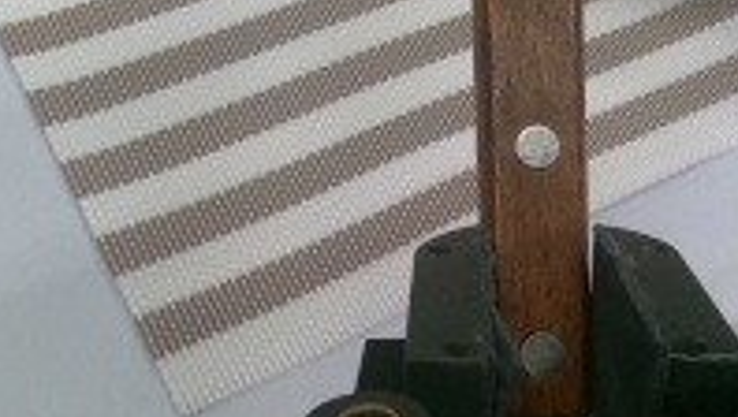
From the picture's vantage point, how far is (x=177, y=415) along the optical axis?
18.3 centimetres

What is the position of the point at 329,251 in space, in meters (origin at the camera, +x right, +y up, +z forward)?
(-0.009, -0.011, 0.202)

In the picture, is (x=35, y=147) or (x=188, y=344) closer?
(x=188, y=344)

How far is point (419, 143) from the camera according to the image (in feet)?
0.712

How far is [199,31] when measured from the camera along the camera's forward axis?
230 mm

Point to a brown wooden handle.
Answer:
(531, 83)

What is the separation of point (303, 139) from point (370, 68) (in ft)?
0.095

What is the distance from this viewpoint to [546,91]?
3.65 inches

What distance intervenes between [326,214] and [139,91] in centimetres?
5.9

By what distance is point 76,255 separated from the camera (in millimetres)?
199

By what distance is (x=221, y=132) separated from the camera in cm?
21.6

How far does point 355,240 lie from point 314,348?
30 mm

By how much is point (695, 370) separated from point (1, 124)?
191mm

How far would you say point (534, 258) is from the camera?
97 millimetres

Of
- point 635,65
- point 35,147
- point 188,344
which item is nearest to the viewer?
point 188,344

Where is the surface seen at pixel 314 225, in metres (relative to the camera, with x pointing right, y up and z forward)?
(-0.013, -0.005, 0.205)

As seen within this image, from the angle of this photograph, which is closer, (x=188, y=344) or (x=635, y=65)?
(x=188, y=344)

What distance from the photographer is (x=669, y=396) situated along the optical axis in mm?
70
